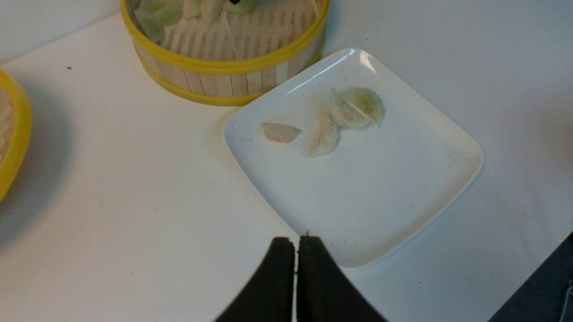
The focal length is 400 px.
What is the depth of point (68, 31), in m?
0.567
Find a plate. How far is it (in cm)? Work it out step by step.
Pixel: (359, 196)
Edges: (282, 84), (424, 226)
Size in the image = √((424 - 282)² + (226 - 84)²) = 201 px
Real size ≈ 24.1 cm
Distance from the camera = focal length × real size / size in the image = 400 × 24.1 / 201 = 48.0 cm
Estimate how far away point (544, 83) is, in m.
0.550
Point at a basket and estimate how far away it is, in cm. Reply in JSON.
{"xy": [227, 82], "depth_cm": 47.6}
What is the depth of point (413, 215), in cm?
44.3
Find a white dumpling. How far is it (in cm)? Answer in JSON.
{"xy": [347, 115], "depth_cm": 50.5}
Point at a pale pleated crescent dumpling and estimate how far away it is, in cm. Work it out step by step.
Pixel: (281, 133)
Edges: (262, 130), (297, 136)
Size in the image = √((297 - 262)² + (136 - 130)²) = 36 px
Real size ≈ 4.3 cm
Distance from the camera = focal length × real size / size in the image = 400 × 4.3 / 36 = 47.8 cm
